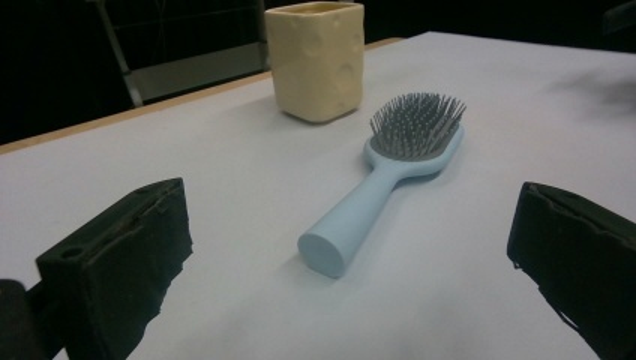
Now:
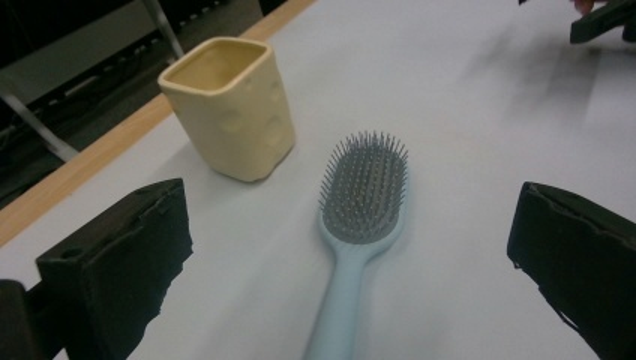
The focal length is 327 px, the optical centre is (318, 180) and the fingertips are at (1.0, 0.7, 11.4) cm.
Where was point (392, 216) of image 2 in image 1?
[436, 147]
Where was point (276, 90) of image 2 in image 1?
[357, 42]
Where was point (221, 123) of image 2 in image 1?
[304, 47]
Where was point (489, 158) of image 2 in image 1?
[548, 143]
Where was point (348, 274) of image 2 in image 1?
[377, 180]
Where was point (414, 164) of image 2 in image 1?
[472, 135]
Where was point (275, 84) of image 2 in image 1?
[357, 36]
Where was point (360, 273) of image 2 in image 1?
[391, 187]
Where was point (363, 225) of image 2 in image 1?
[407, 148]
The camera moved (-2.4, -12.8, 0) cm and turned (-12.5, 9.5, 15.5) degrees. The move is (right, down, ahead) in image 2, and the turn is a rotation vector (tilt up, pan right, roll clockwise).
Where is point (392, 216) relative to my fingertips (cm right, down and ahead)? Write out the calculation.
Same point in image 1: (436, 147)
Lens distortion: small
Without the rotation = (436, 147) rotated by (12.5, -9.5, -15.5) degrees = (360, 52)
Shift in y = 52 − 216 = -164 px
Pixels from centre = 52 − 180 = -128 px
Depth = (focal length × move down − pixels from centre × move ahead) / shift = (327 × (-12.8) − (-128) × 0) / (-164) = (-4185.6 − 0) / (-164) = -4185.6 / (-164) = 25.5 cm
Right of the camera = (x − centre x) × depth / focal length = (392 − 318) × 25.5 / 327 = 5.8 cm
Down from the camera = (y − centre y) × depth / focal length = (216 − 180) × 25.5 / 327 = 2.8 cm
From the fingertips = (right, down, depth) − fingertips = (5.8, 2.8, 25.5) − (1.0, 0.7, 11.4) = (4.8, 2.1, 14.1) cm
Would closing now pinch that exact spot? no
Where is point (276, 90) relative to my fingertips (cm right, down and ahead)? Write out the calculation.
Same point in image 1: (357, 42)
Lens distortion: small
Without the rotation = (357, 42) rotated by (12.5, -9.5, -15.5) degrees = (251, -51)
Shift in y = -51 − 90 = -141 px
Pixels from centre = -51 − 180 = -231 px
Depth = (focal length × move down − pixels from centre × move ahead) / shift = (327 × (-12.8) − (-231) × 0) / (-141) = (-4185.6 − 0) / (-141) = -4185.6 / (-141) = 29.7 cm
Right of the camera = (x − centre x) × depth / focal length = (276 − 318) × 29.7 / 327 = -3.8 cm
Down from the camera = (y − centre y) × depth / focal length = (90 − 180) × 29.7 / 327 = -8.2 cm
From the fingertips = (right, down, depth) − fingertips = (-3.8, -8.2, 29.7) − (1.0, 0.7, 11.4) = (-4.8, -8.9, 18.3) cm
Would closing now pinch that exact spot? no
